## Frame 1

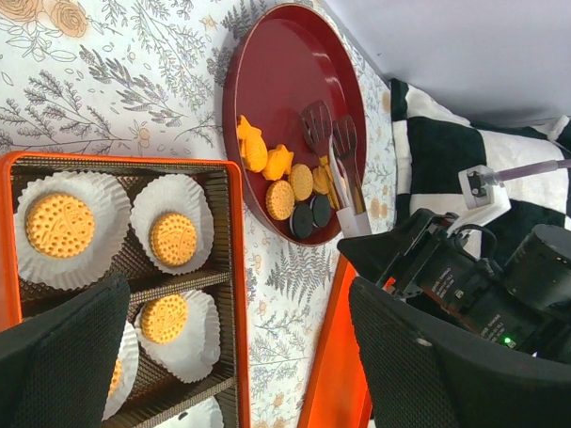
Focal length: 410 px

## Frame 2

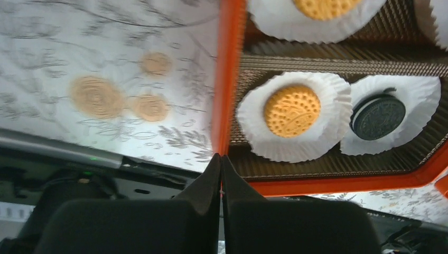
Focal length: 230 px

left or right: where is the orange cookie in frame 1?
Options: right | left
left
